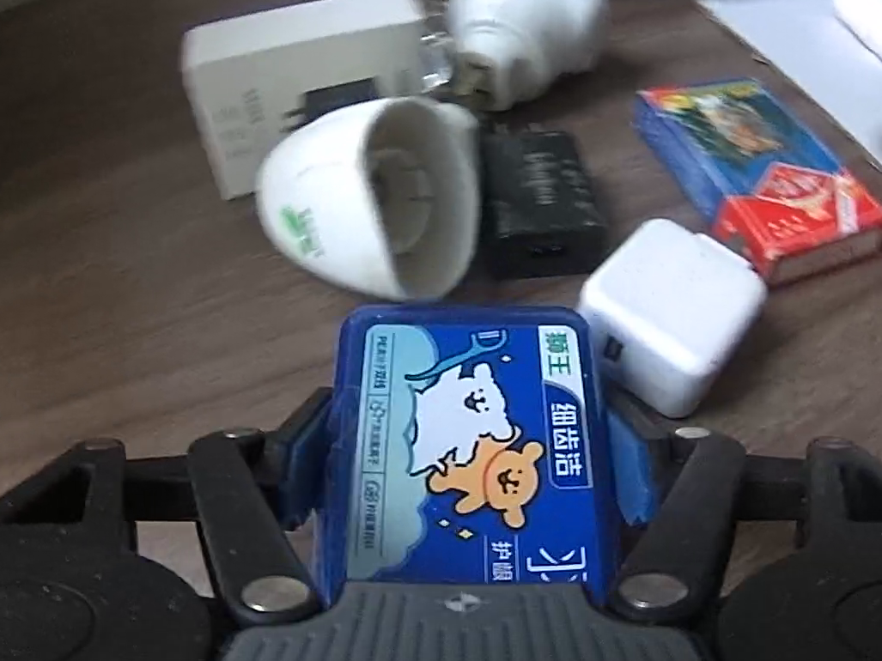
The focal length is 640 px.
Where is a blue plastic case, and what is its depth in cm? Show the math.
Pixel: (467, 466)
Edges: (331, 453), (608, 453)
Size in pixels = 608 - 331 = 277 px
Actual size: about 5.4 cm
Depth = focal length * actual size / size in pixels = 640 * 5.4 / 277 = 12.5 cm
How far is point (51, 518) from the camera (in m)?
0.073
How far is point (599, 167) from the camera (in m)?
0.226
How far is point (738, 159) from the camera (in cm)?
20.3
